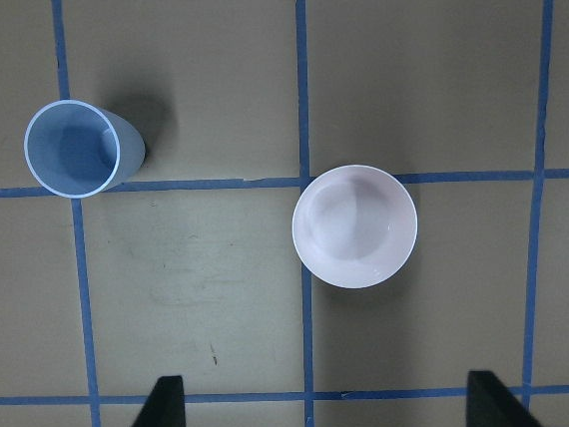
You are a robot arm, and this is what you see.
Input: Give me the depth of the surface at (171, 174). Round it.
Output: Estimated at 19in.
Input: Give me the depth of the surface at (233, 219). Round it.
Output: Estimated at 19in.
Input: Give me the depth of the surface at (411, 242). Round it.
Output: Estimated at 18in.
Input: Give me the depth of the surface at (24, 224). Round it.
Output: Estimated at 19in.
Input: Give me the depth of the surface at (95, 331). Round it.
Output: Estimated at 20in.
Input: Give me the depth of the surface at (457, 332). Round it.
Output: Estimated at 20in.
